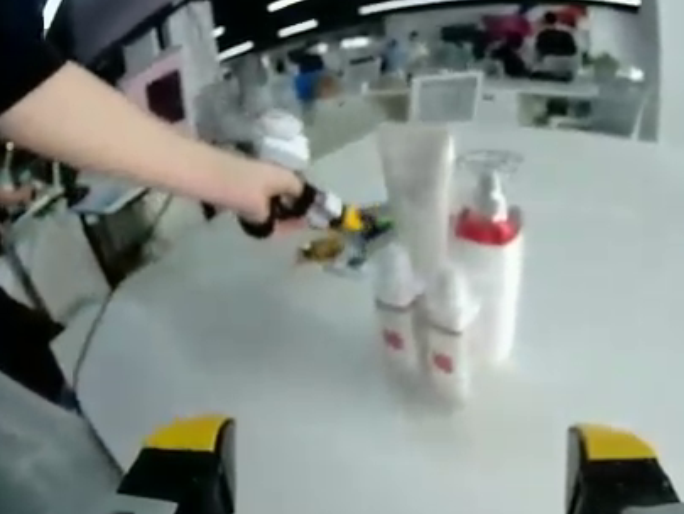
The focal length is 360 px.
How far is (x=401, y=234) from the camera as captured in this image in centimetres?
24.3

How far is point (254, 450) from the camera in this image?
239 millimetres

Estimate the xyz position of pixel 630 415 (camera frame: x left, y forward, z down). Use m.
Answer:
(-0.204, 0.178, 0.116)

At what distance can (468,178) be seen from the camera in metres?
0.20

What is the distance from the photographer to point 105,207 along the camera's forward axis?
572 millimetres

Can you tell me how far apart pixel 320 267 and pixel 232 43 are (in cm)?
477.2

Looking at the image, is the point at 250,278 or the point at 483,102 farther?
the point at 483,102

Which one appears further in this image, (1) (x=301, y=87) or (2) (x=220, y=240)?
(1) (x=301, y=87)

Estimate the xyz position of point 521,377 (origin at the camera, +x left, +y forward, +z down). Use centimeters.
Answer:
(-13.7, 24.2, 9.5)

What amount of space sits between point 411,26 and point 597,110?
2707mm

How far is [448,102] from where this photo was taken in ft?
5.72

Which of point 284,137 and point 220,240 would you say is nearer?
point 284,137

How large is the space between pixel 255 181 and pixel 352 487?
296 mm

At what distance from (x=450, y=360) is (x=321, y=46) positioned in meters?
4.65

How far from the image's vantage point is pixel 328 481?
0.21m

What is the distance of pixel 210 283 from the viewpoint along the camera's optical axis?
0.48 meters

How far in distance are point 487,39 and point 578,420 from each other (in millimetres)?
4257

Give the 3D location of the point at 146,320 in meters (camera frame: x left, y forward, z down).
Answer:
(0.271, 0.434, 0.084)

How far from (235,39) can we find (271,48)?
0.51 m

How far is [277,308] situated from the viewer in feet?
1.29

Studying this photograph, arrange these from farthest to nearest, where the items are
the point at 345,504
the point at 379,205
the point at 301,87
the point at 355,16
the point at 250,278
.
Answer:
the point at 355,16
the point at 301,87
the point at 379,205
the point at 250,278
the point at 345,504

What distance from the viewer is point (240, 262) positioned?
0.52 meters

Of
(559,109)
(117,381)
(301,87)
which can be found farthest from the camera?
(301,87)
